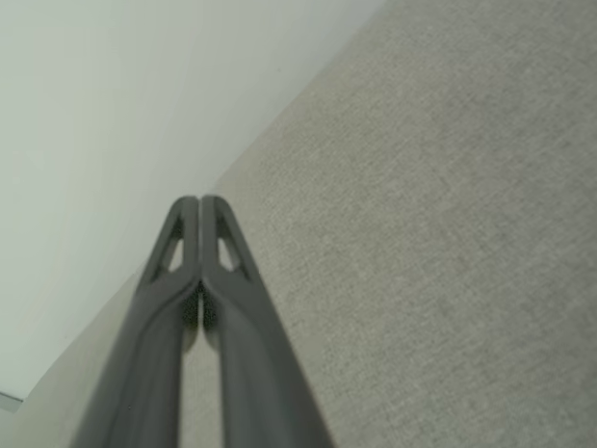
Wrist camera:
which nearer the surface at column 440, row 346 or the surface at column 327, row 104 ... The surface at column 440, row 346.
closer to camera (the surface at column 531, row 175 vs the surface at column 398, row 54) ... The surface at column 531, row 175.
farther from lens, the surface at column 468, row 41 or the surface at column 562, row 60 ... The surface at column 468, row 41.
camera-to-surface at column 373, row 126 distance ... 310 millimetres.
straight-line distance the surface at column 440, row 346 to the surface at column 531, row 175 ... 78 millimetres.
